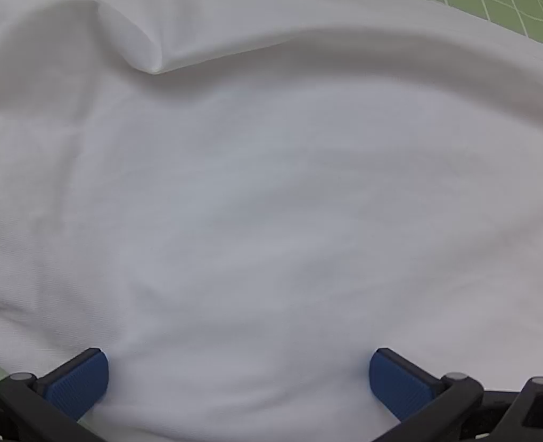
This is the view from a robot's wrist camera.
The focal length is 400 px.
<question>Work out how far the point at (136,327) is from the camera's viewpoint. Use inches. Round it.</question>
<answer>~6 inches</answer>
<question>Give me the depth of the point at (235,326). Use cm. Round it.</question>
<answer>~15 centimetres</answer>
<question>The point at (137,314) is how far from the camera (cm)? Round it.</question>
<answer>~15 centimetres</answer>
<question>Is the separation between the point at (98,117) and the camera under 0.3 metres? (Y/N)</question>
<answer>Y</answer>
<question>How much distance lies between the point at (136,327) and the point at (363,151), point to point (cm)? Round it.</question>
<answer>~12 centimetres</answer>
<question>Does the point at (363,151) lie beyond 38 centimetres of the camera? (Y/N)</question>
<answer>N</answer>
